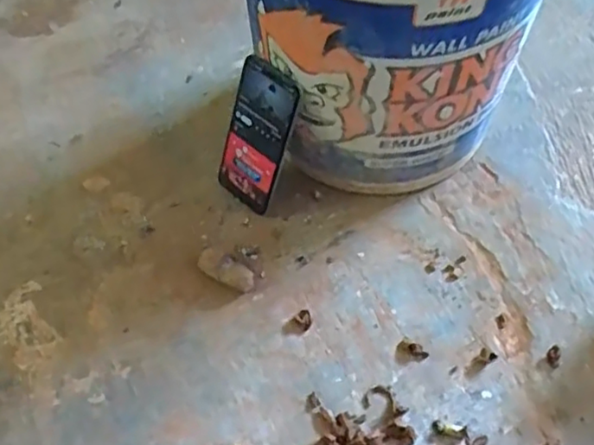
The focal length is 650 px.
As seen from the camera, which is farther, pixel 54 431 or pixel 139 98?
pixel 139 98

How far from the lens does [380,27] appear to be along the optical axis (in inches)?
20.02

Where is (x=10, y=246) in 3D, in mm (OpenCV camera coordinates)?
(-308, 26, 682)

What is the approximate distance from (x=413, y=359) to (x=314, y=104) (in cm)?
25.8

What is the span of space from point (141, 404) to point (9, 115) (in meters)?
0.40

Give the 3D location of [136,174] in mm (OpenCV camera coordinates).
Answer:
(-184, -55, 731)

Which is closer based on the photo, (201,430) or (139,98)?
(201,430)

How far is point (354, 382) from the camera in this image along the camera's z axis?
1.983 feet

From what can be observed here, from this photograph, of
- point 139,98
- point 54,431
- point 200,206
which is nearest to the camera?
point 54,431

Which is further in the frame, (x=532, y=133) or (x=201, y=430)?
(x=532, y=133)

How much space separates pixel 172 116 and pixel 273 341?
30.9 cm

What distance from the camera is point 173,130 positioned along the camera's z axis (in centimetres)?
76.2

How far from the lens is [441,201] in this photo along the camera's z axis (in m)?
0.71

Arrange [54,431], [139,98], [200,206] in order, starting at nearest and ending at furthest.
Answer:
1. [54,431]
2. [200,206]
3. [139,98]

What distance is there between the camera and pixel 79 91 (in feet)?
2.57

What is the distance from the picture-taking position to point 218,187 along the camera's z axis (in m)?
0.70

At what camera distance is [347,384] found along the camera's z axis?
0.60 m

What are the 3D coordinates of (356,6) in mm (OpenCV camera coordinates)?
(46, -168, 506)

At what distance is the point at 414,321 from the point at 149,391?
0.860 ft

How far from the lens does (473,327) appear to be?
63.7 cm

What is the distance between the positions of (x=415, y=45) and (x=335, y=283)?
25.1cm

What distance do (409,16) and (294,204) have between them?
0.867ft

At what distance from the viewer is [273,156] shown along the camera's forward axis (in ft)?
2.13
